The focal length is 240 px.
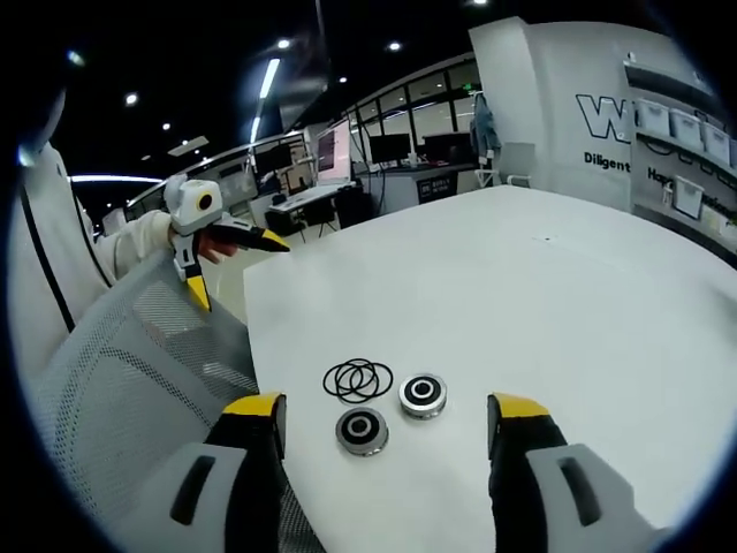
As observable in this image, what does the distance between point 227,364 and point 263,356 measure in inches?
2.02

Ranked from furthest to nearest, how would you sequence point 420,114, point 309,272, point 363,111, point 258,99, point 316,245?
point 363,111 → point 420,114 → point 258,99 → point 316,245 → point 309,272

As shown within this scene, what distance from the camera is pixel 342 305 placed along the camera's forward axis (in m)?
0.359

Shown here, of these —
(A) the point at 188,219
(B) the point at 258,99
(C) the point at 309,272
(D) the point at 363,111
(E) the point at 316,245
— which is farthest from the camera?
(D) the point at 363,111

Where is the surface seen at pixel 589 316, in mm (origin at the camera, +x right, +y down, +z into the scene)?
(274, 43, 230)

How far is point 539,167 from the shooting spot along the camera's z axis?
1.784m

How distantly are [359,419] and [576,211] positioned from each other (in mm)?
853

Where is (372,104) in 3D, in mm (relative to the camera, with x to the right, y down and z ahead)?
(-149, -3783, 4165)

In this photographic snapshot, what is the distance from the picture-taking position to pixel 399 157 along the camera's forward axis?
2.604 meters

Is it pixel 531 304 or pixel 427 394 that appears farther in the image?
pixel 531 304

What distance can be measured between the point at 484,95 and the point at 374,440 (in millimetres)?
2928

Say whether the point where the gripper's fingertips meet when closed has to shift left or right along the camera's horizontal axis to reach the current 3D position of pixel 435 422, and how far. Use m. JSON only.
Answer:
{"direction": "right", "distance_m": 0.044}

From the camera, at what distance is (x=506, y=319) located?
0.268m

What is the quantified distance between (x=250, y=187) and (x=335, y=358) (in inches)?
217.30

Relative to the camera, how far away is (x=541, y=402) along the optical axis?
164 millimetres

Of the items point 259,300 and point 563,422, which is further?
point 259,300

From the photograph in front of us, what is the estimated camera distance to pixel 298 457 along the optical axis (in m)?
0.163

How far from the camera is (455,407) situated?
188mm

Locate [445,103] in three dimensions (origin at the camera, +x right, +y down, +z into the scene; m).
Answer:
(1.060, -2.914, 3.067)

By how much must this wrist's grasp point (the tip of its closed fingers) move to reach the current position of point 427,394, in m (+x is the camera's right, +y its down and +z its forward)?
(0.036, 0.031, 0.060)

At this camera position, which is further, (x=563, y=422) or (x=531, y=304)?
(x=531, y=304)

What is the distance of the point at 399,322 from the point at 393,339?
31 millimetres

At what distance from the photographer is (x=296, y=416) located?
0.668 feet

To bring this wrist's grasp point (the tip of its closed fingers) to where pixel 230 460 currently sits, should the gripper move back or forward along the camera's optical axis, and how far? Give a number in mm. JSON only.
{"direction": "back", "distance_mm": 75}

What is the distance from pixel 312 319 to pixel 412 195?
2067mm

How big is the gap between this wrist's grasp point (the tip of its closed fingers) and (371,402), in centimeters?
9.8

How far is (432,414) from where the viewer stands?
0.183 m
